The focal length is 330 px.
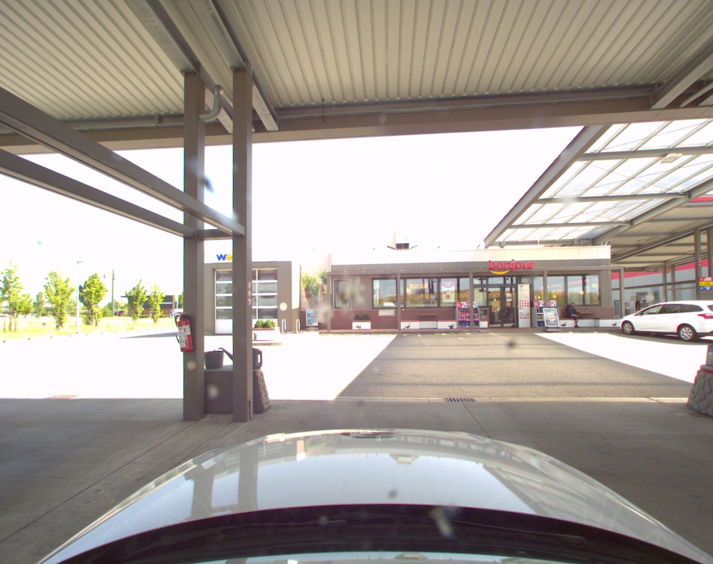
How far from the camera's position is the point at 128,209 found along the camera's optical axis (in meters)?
3.42

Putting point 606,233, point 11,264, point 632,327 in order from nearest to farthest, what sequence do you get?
point 632,327 → point 606,233 → point 11,264

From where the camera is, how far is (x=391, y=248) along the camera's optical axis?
22151 millimetres

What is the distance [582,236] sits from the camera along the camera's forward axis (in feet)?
57.9

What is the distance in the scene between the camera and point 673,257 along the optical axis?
28.0m

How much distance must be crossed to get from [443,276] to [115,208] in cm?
1670

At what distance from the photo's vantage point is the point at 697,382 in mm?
4370

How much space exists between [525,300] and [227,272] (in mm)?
17752

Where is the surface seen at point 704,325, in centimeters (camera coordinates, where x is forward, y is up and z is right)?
(1122, -151, 1220)

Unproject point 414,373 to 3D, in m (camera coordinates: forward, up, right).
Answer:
(7.16, -2.00, 1.28)

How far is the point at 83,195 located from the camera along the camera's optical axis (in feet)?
9.66

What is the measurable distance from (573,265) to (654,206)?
478 centimetres

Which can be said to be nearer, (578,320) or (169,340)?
(169,340)

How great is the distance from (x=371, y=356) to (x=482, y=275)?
11.2m

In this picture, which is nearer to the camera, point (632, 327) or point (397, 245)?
point (632, 327)

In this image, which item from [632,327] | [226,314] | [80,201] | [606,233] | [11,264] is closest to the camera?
[80,201]

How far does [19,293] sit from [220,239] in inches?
1304

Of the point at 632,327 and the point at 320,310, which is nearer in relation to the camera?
the point at 632,327

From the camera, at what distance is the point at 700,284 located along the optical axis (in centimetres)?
1905

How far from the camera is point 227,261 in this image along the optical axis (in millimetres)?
17886

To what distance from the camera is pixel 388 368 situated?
7822 millimetres

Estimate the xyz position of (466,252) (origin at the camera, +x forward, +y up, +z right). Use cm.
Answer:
(1845, 161, 613)

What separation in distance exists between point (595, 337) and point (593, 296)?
39.5ft
